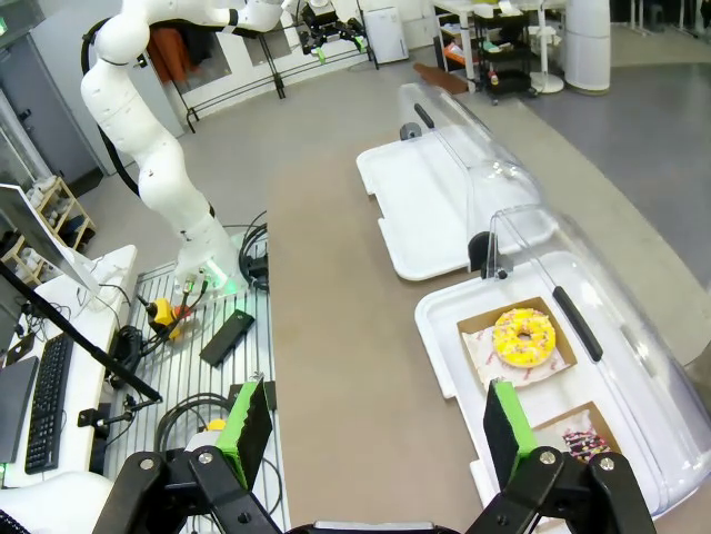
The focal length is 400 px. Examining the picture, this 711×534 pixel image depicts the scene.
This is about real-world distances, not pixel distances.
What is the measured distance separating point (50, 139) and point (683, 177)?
17.581 feet

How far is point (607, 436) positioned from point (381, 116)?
2.88 meters

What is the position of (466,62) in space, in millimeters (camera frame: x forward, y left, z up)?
(2859, -888, 1712)

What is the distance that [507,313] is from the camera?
581 millimetres

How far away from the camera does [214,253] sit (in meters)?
0.97

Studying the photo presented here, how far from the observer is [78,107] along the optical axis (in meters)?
3.00

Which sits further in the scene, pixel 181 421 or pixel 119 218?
pixel 119 218

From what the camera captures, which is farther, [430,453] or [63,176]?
[63,176]

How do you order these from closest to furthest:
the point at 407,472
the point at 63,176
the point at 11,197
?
the point at 407,472 < the point at 11,197 < the point at 63,176

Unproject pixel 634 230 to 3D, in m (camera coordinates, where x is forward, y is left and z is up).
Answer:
(1.727, -1.444, 0.228)

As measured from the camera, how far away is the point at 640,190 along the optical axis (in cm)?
189.3

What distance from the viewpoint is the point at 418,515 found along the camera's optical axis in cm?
44.8

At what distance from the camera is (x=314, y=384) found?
2.030 ft

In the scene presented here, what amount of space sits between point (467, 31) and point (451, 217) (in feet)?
8.30

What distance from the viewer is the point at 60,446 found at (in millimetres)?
709

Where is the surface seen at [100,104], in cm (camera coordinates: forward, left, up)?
(64.4, 51.5, 34.4)

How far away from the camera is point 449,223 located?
0.77m

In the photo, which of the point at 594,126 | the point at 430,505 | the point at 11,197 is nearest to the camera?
the point at 430,505

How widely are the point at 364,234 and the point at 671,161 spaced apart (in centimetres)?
245.7

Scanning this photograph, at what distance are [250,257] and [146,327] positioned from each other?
0.36 meters

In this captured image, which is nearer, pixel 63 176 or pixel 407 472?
pixel 407 472

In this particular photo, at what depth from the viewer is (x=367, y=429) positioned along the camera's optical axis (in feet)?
1.79

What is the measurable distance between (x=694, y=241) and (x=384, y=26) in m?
3.25
